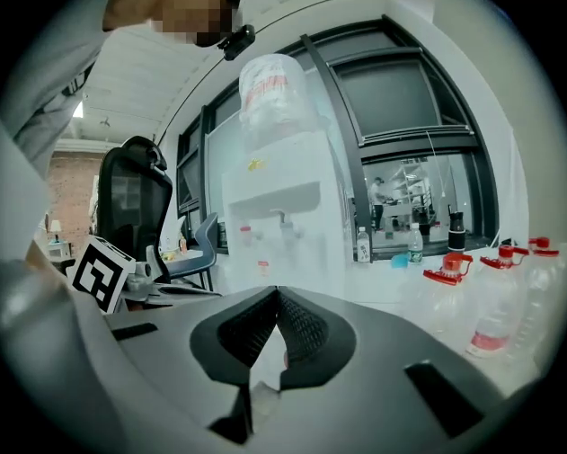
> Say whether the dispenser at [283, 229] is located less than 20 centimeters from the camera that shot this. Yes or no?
no
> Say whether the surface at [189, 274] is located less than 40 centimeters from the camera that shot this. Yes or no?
no
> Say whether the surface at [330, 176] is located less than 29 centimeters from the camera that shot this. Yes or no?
yes
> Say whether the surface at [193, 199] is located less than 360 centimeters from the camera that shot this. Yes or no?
yes
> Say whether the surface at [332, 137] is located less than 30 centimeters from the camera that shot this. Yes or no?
no
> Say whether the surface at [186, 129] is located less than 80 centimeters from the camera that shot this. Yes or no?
no
